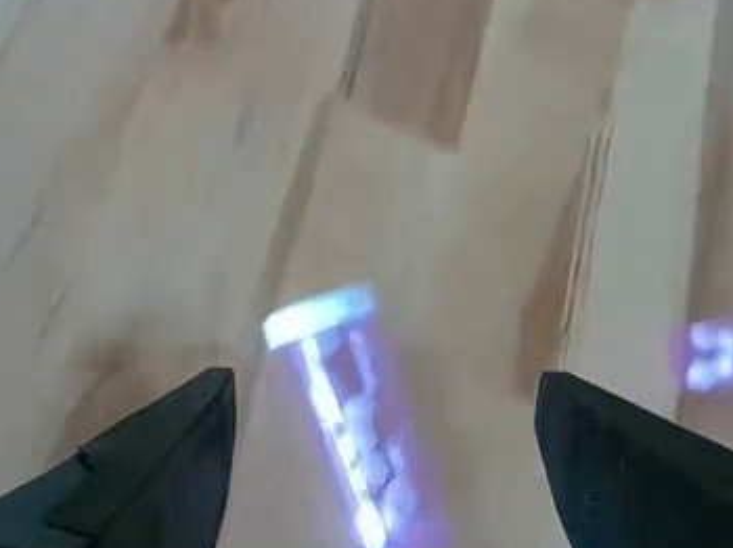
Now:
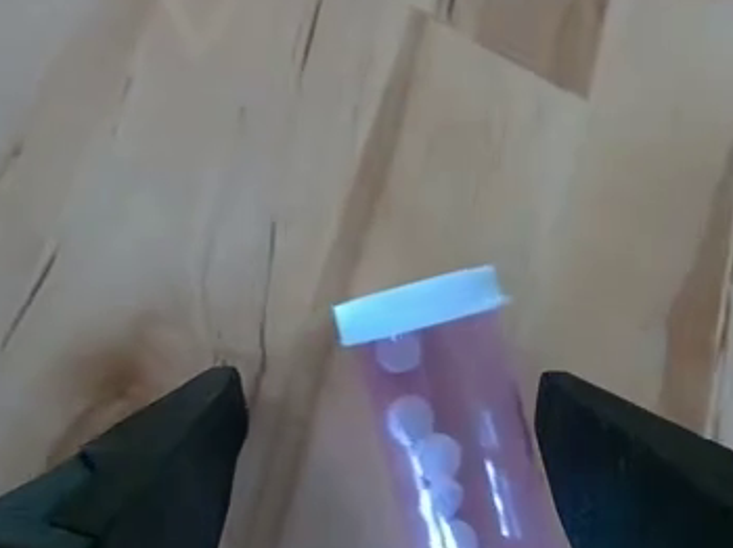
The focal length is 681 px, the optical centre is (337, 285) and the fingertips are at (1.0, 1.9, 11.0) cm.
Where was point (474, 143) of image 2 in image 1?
[369, 188]
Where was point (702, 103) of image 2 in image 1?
[551, 145]
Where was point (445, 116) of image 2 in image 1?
[346, 170]
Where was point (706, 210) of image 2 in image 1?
[553, 225]
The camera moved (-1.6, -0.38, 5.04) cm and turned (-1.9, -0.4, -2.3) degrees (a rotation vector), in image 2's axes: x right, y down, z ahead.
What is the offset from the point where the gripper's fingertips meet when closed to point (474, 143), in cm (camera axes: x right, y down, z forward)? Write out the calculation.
In image 1: (369, 188)
Lens distortion: small
With the camera's turn undone = (369, 188) rotated by (1.9, 0.4, 2.3) degrees = (378, 166)
Shift in x = 378 − 474 = -96 px
Pixels from centre = 378 − 337 = 41 px
Depth = (focal length × move right − pixels from centre × move ahead) ÷ shift = (681 × (-1.6) − 41 × 5.04) ÷ (-96) = (-1089.6 − 206.64) ÷ (-96) = -1296.24 ÷ (-96) = 13.5 cm
Right of the camera = (x − centre x) × depth ÷ focal length = (474 − 337) × 13.5 ÷ 681 = 2.7 cm
Down from the camera = (y − centre y) × depth ÷ focal length = (143 − 285) × 13.5 ÷ 681 = -2.8 cm
From the fingertips = (right, down, depth) − fingertips = (2.7, -2.8, 13.5) − (1.0, 1.9, 11.0) = (1.7, -4.7, 2.5) cm
Would the fingertips close on that exact spot? no
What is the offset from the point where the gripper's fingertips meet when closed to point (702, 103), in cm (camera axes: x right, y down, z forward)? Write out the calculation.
In image 1: (551, 145)
Lens distortion: small
With the camera's turn undone = (551, 145) rotated by (1.9, 0.4, 2.3) degrees = (564, 130)
Shift in x = 564 − 702 = -138 px
Pixels from centre = 564 − 337 = 227 px
Depth = (focal length × move right − pixels from centre × move ahead) ÷ shift = (681 × (-1.6) − 227 × 5.04) ÷ (-138) = (-1089.6 − 1144.08) ÷ (-138) = -2233.68 ÷ (-138) = 16.2 cm
Right of the camera = (x − centre x) × depth ÷ focal length = (702 − 337) × 16.2 ÷ 681 = 8.7 cm
Down from the camera = (y − centre y) × depth ÷ focal length = (103 − 285) × 16.2 ÷ 681 = -4.3 cm
From the fingertips = (right, down, depth) − fingertips = (8.7, -4.3, 16.2) − (1.0, 1.9, 11.0) = (7.7, -6.2, 5.2) cm
Would the fingertips close on that exact spot? no
